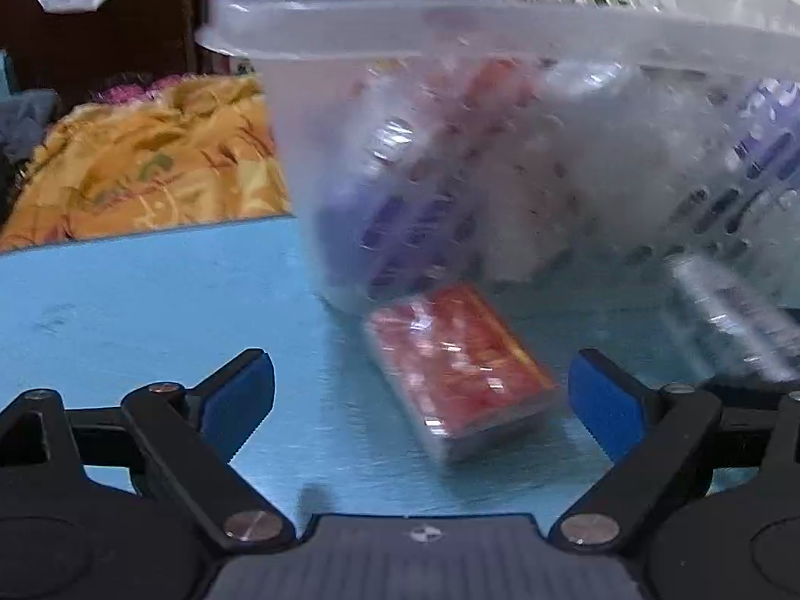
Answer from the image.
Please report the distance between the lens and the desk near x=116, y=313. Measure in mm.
223 millimeters.

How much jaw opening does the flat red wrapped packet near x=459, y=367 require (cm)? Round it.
4 centimeters.

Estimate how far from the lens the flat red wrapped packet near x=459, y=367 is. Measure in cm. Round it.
17 centimeters.

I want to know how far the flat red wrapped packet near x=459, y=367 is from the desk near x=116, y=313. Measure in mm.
154 millimeters.

